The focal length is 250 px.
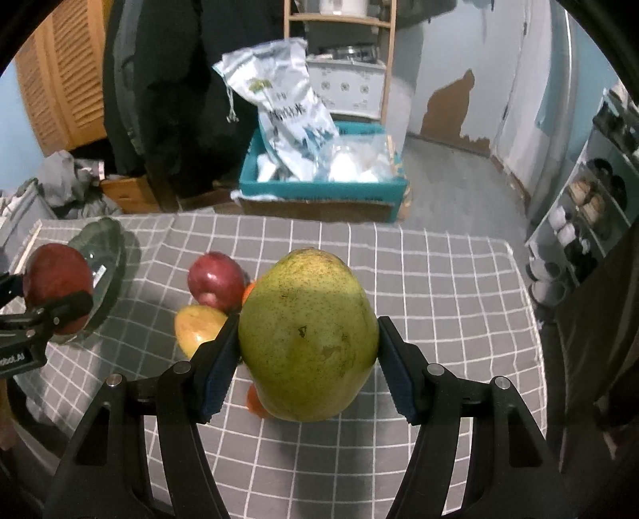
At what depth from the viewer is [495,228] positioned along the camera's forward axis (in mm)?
916

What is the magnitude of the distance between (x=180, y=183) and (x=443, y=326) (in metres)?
0.876

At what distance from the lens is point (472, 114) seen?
1.136m

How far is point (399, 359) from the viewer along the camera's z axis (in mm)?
79

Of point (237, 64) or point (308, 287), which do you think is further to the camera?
point (237, 64)

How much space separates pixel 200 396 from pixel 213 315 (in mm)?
185

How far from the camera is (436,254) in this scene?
1.095 feet

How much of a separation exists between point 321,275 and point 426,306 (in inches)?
10.35

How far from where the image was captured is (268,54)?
39.4cm

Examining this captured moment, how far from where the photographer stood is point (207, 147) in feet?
1.968

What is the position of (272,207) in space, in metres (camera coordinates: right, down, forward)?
(-0.077, -0.108, 0.515)

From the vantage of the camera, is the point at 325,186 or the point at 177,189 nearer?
the point at 325,186

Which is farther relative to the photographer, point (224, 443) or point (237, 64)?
point (237, 64)

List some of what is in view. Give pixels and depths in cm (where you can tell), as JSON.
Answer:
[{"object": "glass plate", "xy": [108, 260]}, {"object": "yellow-red pear", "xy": [198, 327], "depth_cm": 21.6}, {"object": "speckled green pear", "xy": [308, 335], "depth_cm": 8.2}]

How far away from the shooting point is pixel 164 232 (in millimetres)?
349

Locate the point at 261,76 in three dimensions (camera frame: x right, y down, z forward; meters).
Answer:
(-0.097, -0.372, 0.396)

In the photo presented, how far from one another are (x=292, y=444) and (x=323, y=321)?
208 mm

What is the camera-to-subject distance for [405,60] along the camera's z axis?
0.676 meters
